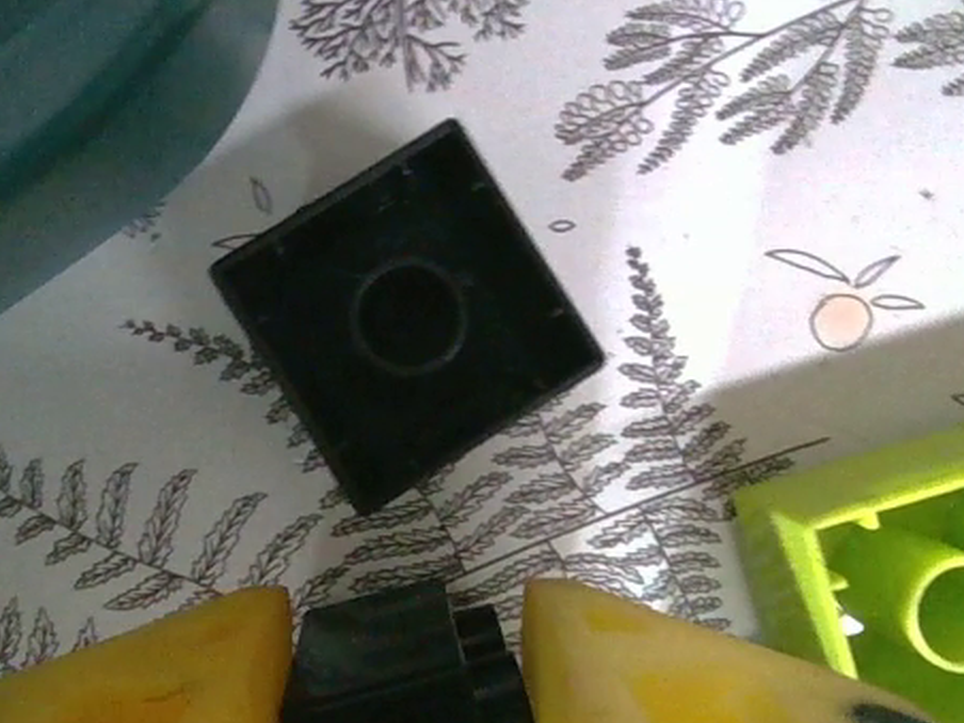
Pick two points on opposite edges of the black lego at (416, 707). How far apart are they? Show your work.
Real size ≈ 2.5 cm
Edge pixels: (284, 707), (527, 707)
Size in the image = 527 - 284 = 243 px
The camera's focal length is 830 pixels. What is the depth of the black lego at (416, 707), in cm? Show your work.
Distance from the camera = focal length × real size / size in the image = 830 × 2.5 / 243 = 8.5 cm
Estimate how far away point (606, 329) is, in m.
0.113
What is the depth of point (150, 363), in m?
0.112
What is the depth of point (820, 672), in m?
0.069
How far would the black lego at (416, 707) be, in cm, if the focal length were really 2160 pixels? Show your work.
Distance from the camera = focal length × real size / size in the image = 2160 × 2.5 / 243 = 22.2 cm
